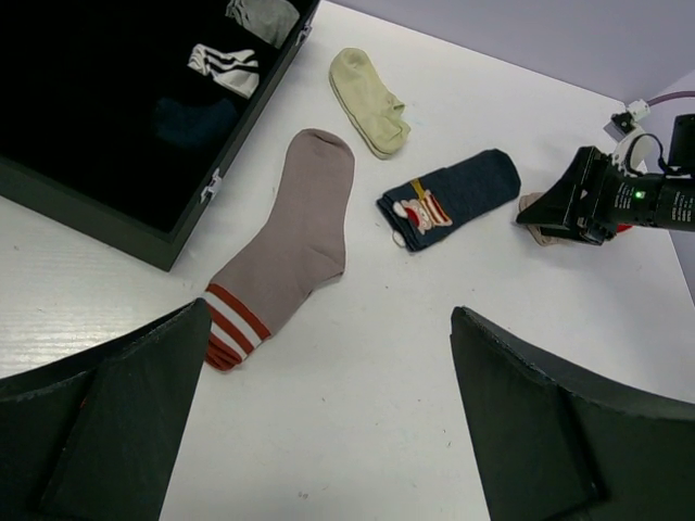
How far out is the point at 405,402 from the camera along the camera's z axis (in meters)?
0.444

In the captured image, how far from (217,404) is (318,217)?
21.4 cm

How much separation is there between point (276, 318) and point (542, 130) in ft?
1.844

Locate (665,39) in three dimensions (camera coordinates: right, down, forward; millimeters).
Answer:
(531, -372, 700)

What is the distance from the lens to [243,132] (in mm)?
418

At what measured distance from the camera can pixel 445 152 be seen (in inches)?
23.23

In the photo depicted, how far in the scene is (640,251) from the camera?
0.706m

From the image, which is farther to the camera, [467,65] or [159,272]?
[467,65]

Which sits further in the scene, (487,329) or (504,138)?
(504,138)

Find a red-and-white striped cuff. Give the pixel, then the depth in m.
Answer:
(238, 320), 0.393 m

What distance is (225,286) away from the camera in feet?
1.312

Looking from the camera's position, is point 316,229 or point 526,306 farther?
point 526,306

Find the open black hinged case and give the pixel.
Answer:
[98,141]

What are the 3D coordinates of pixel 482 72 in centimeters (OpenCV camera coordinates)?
(22.2, -31.1, 68.6)

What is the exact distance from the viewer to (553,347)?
0.553 m

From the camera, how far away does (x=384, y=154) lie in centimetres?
53.1

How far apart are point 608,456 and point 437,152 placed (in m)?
0.560

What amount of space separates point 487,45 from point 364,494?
2.228 feet

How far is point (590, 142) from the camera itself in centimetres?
74.8

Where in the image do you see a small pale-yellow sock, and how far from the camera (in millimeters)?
(369, 87), 555 millimeters
